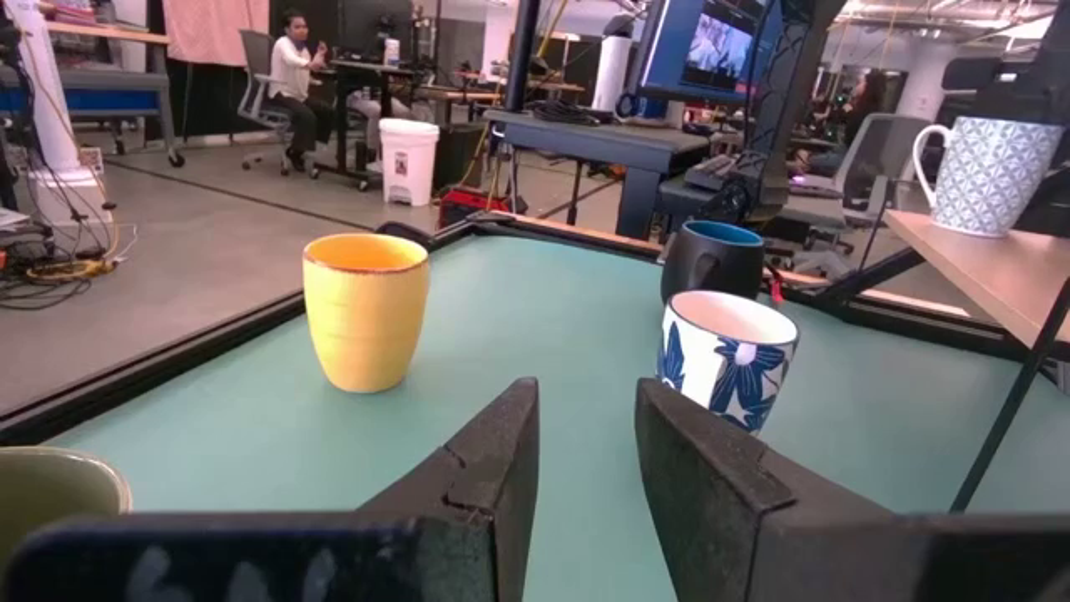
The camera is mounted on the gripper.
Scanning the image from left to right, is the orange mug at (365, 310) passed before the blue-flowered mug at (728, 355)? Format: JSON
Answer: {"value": "yes"}
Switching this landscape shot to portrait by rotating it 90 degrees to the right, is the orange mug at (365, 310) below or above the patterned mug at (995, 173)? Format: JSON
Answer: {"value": "above"}
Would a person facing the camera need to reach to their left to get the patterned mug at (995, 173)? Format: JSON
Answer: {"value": "yes"}
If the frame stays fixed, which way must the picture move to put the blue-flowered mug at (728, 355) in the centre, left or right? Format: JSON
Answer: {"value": "left"}
